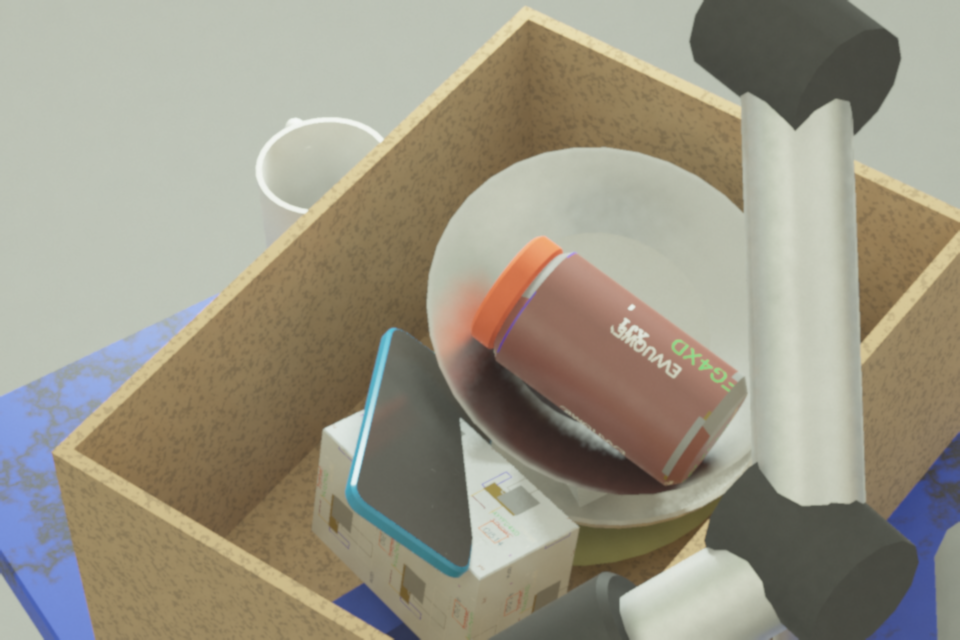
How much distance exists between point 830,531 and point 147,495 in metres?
0.508

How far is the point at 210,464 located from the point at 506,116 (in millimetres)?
275

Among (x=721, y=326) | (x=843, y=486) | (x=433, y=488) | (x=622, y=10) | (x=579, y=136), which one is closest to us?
(x=843, y=486)

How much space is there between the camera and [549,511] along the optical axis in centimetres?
152.1

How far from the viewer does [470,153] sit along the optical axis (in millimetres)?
1712

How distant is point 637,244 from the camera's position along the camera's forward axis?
162.9 cm

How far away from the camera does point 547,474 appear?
5.066 ft

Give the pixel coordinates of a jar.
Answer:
[609, 360]

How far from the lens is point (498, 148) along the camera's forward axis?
1.737 m

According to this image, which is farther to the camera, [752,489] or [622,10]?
[622,10]

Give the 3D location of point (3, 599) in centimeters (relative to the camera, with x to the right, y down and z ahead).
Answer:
(-40.8, 23.9, 257.2)

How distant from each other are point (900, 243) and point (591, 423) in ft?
0.699

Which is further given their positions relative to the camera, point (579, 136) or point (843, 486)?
point (579, 136)

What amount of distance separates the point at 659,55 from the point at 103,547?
1.553 meters

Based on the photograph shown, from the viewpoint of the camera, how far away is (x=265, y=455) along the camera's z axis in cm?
166.7

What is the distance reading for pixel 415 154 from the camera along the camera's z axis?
5.441ft

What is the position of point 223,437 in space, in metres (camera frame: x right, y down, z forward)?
(-0.138, 0.063, 1.619)

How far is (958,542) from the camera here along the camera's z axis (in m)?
1.431
